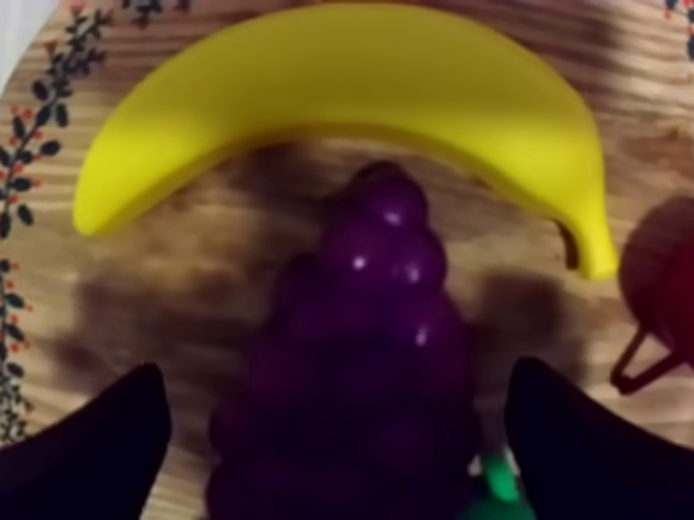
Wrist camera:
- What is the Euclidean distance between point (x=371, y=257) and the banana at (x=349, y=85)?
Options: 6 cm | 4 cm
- 4 cm
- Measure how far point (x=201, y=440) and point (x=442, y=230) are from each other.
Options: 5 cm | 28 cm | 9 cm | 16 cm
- 9 cm
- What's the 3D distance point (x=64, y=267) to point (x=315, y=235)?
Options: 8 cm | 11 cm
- 8 cm
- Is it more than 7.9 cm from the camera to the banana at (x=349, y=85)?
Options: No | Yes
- Yes
